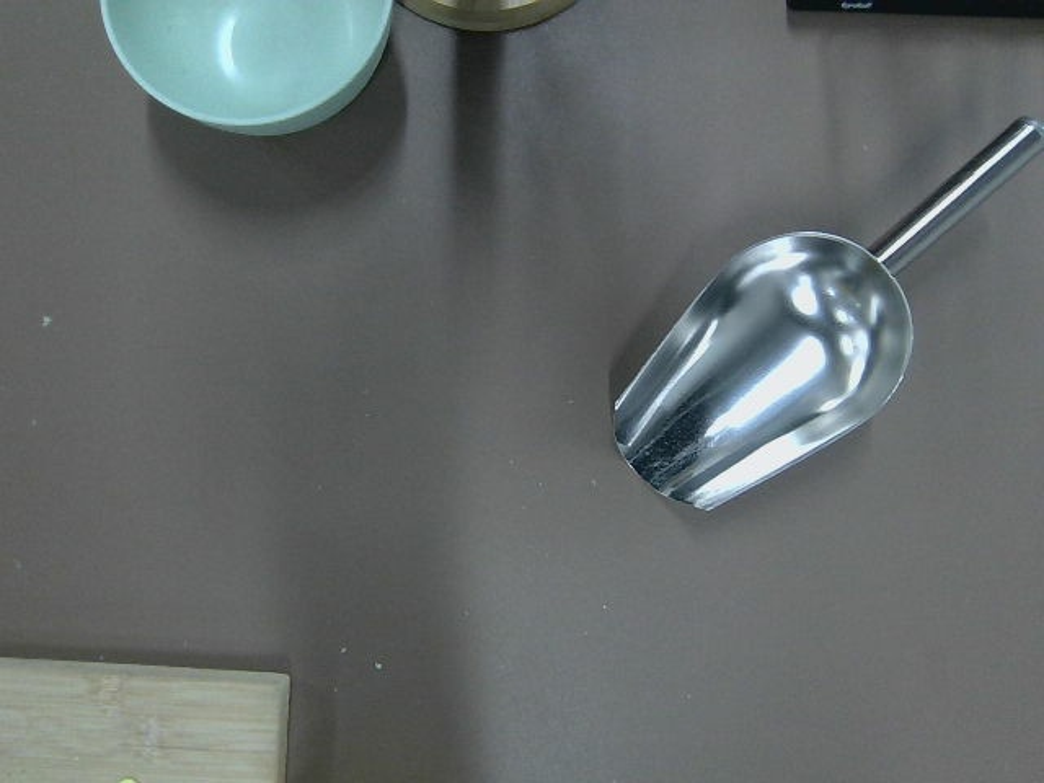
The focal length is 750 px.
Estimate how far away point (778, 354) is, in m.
0.364
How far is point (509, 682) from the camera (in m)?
0.381
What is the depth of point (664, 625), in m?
0.383
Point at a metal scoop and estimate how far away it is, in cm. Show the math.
Position in the image: (788, 351)
Edge pixels: (800, 233), (892, 392)
Size in pixels = sqrt((892 - 800)^2 + (392 - 233)^2) = 184 px
True size: about 8.5 cm
Distance from the camera = focal length * true size / size in pixels = 750 * 8.5 / 184 = 34.6 cm
